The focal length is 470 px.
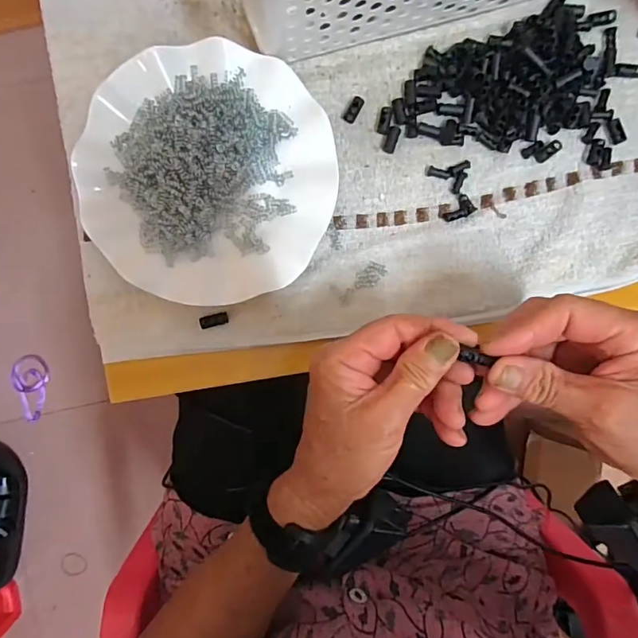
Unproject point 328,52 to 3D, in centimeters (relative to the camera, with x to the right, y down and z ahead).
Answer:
(0.7, -19.6, 34.7)

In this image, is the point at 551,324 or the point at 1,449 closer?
the point at 551,324

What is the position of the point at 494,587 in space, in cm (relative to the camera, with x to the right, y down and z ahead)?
(14.5, 22.2, 38.5)

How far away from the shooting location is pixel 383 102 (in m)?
0.36

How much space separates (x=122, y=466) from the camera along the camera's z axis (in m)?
0.86

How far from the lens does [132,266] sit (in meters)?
0.34

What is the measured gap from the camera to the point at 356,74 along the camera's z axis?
360mm

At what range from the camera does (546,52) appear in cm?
34.6

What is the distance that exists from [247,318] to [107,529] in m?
0.72

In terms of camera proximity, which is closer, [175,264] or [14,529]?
[175,264]

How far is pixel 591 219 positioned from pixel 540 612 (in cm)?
32.3

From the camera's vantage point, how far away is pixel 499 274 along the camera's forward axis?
362mm

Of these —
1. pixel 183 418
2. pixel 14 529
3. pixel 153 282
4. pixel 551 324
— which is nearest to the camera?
pixel 551 324

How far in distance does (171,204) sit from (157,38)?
130 millimetres

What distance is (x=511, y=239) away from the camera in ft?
1.19

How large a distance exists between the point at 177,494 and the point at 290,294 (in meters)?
0.23

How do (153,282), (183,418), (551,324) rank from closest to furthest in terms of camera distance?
(551,324)
(153,282)
(183,418)

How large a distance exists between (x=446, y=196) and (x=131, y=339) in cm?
26.7

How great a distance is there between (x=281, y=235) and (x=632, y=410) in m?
0.24

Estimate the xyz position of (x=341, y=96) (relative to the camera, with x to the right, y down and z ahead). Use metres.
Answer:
(0.017, -0.170, 0.361)

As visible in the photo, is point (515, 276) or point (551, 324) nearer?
point (551, 324)

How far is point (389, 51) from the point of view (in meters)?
0.35

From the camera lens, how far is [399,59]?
35.6cm
